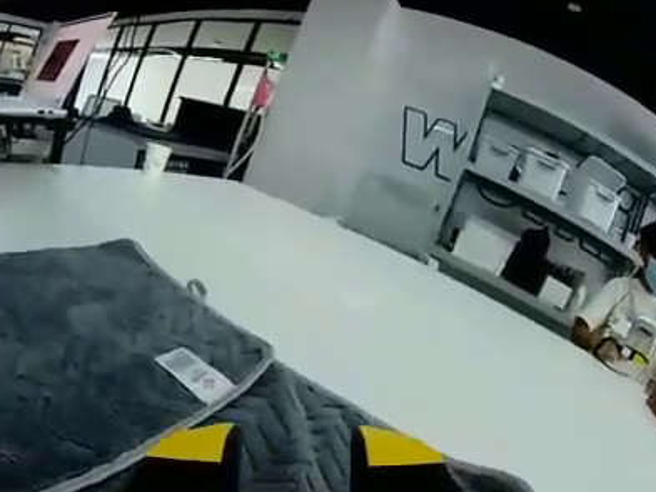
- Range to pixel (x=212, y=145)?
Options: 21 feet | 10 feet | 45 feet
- 10 feet
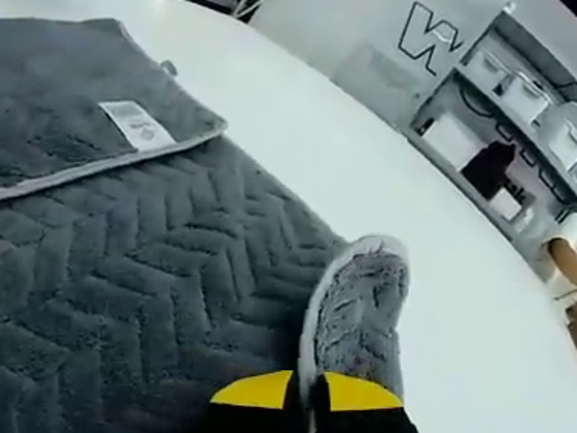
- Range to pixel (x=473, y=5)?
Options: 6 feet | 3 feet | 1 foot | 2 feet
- 6 feet
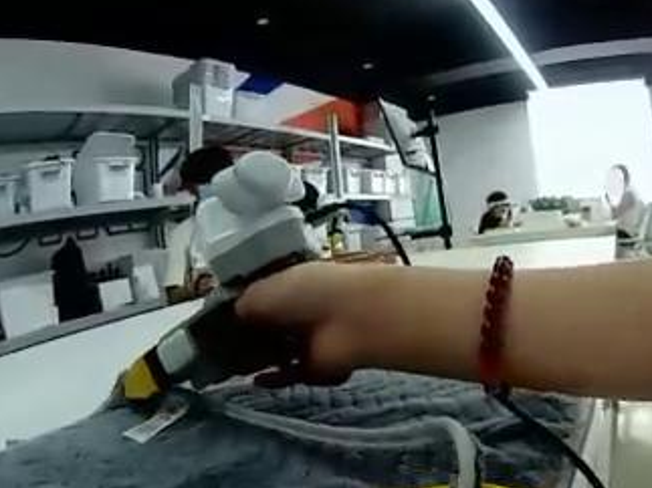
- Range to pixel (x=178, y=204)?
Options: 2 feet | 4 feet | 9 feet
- 9 feet
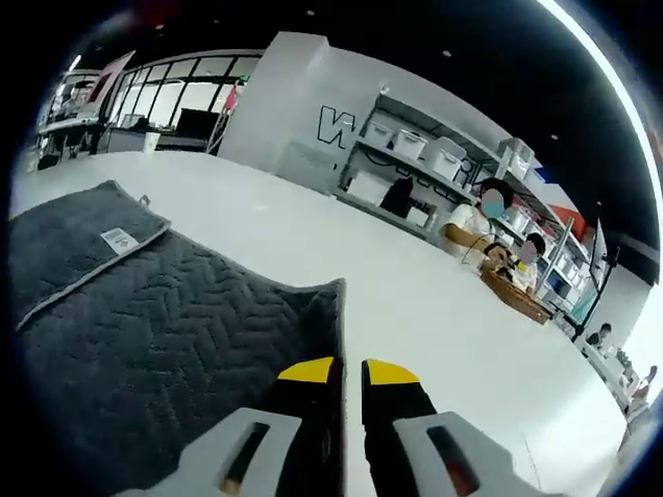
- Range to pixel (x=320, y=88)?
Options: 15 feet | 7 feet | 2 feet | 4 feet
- 7 feet
